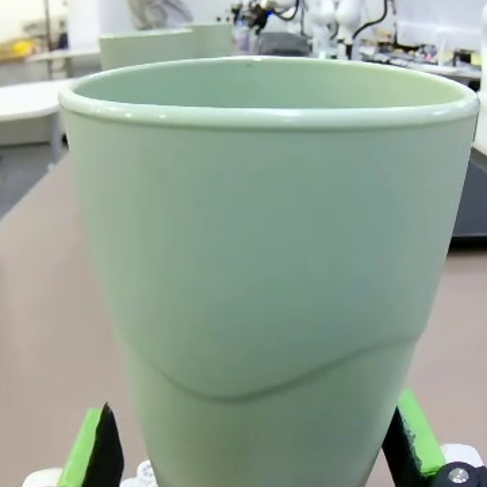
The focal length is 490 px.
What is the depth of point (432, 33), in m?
2.147
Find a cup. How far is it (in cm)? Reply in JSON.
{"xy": [138, 48], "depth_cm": 39.4}
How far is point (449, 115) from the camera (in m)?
0.061
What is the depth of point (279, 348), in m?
0.071
